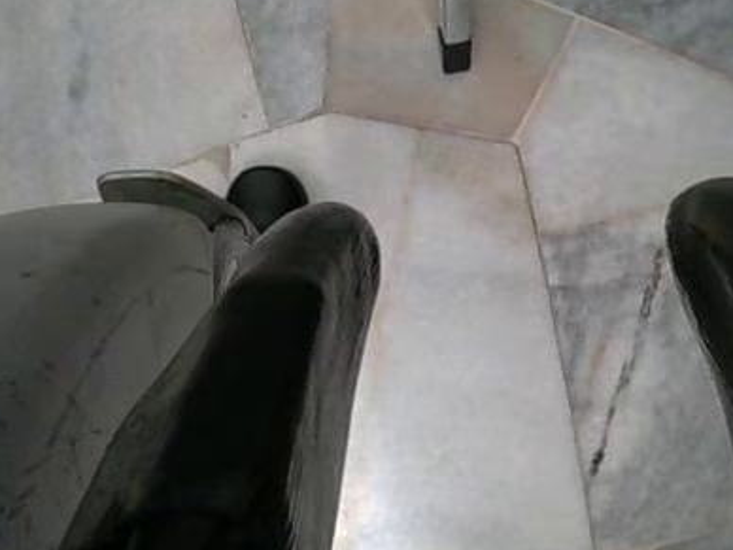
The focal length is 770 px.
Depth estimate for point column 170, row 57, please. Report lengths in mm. Around 593 millimeters.
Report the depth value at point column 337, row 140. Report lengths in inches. 23.7 inches, roughly.
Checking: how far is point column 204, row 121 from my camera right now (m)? About 0.600 meters from the camera.
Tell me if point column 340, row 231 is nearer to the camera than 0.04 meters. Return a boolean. false
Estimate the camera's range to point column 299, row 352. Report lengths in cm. Roughly 6.6 centimeters from the viewpoint.
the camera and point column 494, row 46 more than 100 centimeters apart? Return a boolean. false
